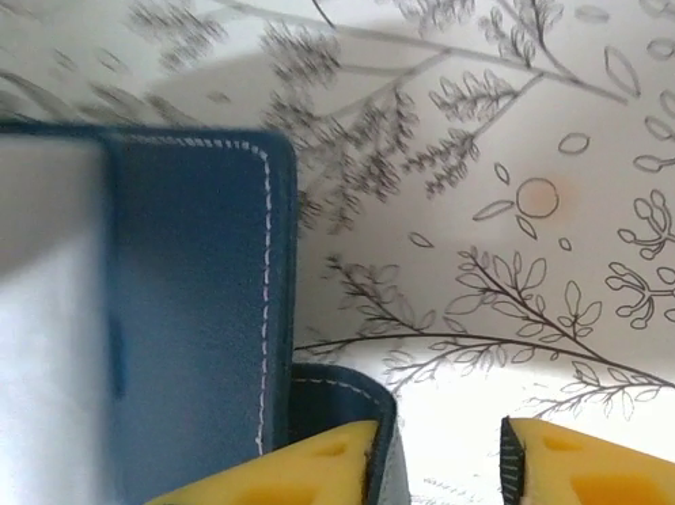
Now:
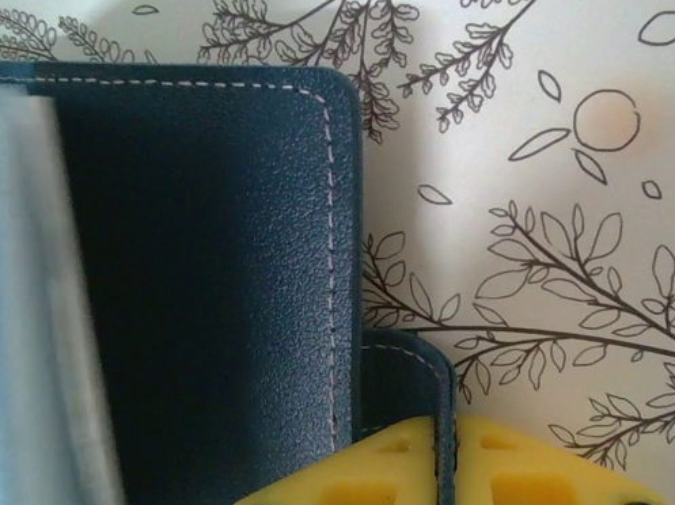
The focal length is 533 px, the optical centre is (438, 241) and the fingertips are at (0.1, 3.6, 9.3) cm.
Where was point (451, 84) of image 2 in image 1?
[436, 167]
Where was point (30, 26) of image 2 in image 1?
[122, 99]
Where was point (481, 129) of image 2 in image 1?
[455, 198]
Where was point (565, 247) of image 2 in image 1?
[508, 280]
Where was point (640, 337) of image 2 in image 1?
[556, 343]
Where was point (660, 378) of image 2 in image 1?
[569, 371]
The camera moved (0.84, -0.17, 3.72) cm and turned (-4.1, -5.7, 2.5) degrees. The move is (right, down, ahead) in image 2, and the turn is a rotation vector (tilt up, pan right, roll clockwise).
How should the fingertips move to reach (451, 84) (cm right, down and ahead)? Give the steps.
Match in image 1: (436, 167)
Lens distortion: small
Without the rotation = (436, 167) rotated by (4.1, 5.7, -2.5) degrees = (485, 126)
Shift in y = 126 - 84 = 42 px
Pixels from centre = 126 - 241 = -115 px
Depth = (focal length * move down - pixels from centre * move ahead) / shift = (533 * (-0.17) - (-115) * 3.72) / 42 = (-90.61 - (-427.8)) / 42 = 337.19 / 42 = 8.0 cm
Right of the camera = (x - centre x) * depth / focal length = (451 - 438) * 8.0 / 533 = 0.2 cm
Down from the camera = (y - centre y) * depth / focal length = (84 - 241) * 8.0 / 533 = -2.4 cm
Offset = (right, down, depth) - fingertips = (0.2, -2.4, 8.0) - (0.1, 3.6, 9.3) = (0.1, -6.0, -1.3) cm
Between the fingers? no
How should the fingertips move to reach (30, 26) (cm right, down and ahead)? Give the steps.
Match in image 1: (122, 99)
Lens distortion: small
Without the rotation = (122, 99) rotated by (4.1, 5.7, -2.5) degrees = (178, 78)
Shift in x = 178 - 30 = 148 px
Pixels from centre = 178 - 438 = -260 px
Depth = (focal length * move right - pixels from centre * move ahead) / shift = (533 * 0.84 - (-260) * 3.72) / 148 = (447.72 - (-967.2)) / 148 = 1414.92 / 148 = 9.6 cm
Right of the camera ~ -7.5 cm
Down from the camera ~ -3.9 cm
Offset = (right, down, depth) - fingertips = (-7.5, -3.9, 9.6) - (0.1, 3.6, 9.3) = (-7.6, -7.5, 0.3) cm
Between the fingers? no
